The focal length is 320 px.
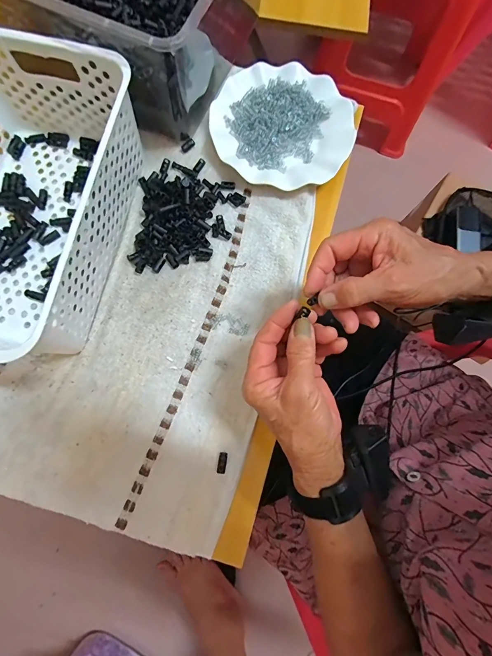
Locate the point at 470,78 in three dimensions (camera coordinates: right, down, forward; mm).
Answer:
(763, -848, 1102)

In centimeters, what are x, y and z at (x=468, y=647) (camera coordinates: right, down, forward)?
(13.4, 19.3, 19.5)

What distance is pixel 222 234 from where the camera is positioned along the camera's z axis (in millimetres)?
400

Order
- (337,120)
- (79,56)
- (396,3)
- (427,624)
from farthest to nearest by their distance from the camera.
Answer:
1. (396,3)
2. (337,120)
3. (79,56)
4. (427,624)

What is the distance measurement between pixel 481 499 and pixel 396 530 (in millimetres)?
89

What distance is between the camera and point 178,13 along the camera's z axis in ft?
1.180

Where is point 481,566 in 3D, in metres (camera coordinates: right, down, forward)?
(0.173, 0.175, 0.238)

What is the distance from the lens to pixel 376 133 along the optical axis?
0.973 metres

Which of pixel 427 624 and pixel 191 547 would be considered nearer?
pixel 427 624

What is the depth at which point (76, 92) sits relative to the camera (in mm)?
361

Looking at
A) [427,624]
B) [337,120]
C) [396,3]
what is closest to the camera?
[427,624]

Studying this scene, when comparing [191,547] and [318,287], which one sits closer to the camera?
[318,287]

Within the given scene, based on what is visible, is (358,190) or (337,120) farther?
(358,190)

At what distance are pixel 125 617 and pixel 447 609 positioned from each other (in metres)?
0.804

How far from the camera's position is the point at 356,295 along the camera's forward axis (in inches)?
9.98

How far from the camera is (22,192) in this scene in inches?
15.63

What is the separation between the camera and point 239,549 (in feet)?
1.095

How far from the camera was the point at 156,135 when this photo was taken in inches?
16.79

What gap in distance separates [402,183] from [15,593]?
4.973 feet

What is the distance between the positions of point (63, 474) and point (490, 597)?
14.79 inches

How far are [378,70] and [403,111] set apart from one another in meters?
0.443

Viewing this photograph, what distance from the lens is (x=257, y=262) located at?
40.0cm

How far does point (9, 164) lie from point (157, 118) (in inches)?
7.58
